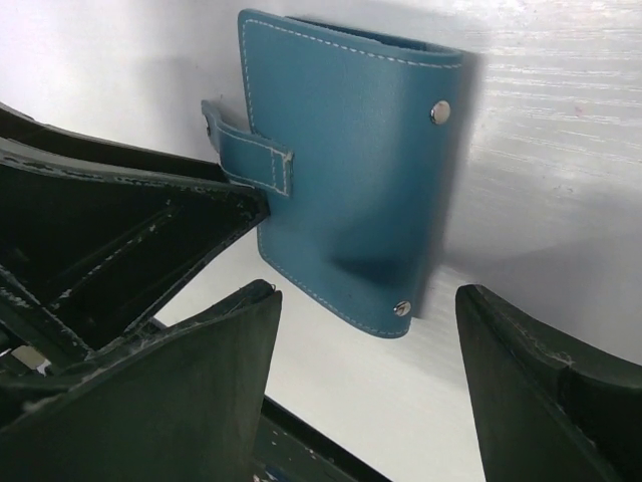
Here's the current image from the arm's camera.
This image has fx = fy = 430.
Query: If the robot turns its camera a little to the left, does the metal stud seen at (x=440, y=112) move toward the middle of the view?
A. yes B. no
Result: B.
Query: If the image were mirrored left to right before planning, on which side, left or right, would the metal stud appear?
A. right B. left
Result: B.
